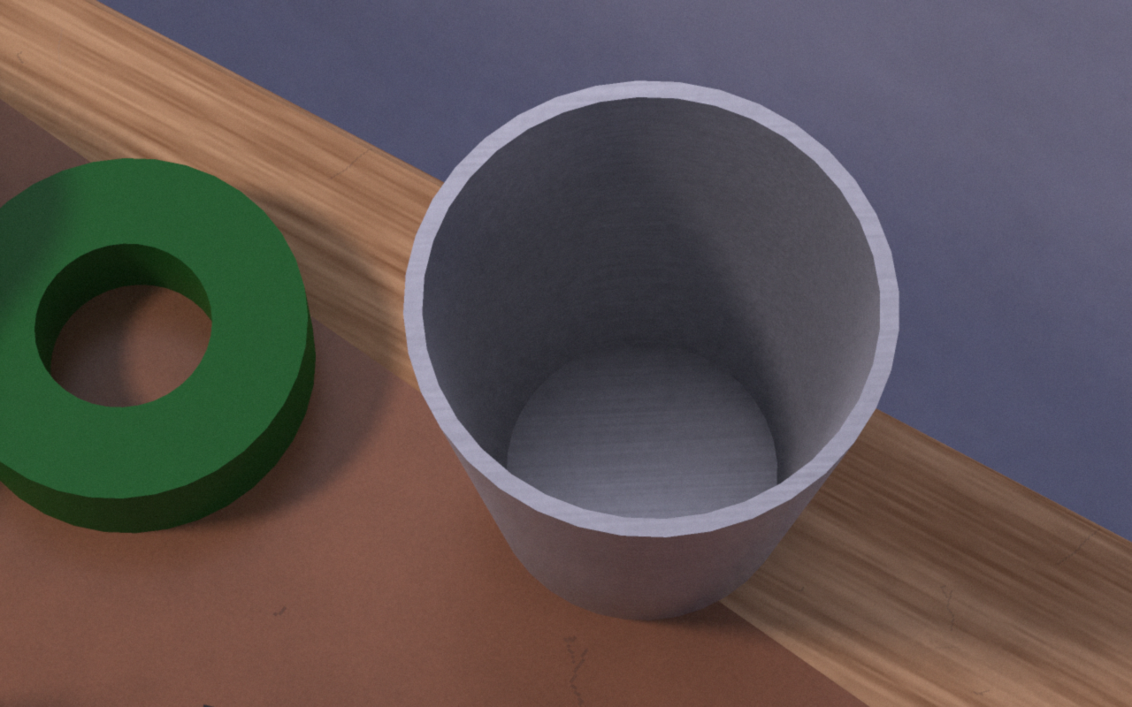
[INFO] the cup at 649,336 depth estimate: 22.9 inches
[INFO] real distance pixel 745,429 to the cup at 649,336: 1.0 inches
[INFO] pixel 745,429 z distance from camera: 22.8 inches
[INFO] nearest pick (pixel 164,447, pixel 271,87): pixel 164,447
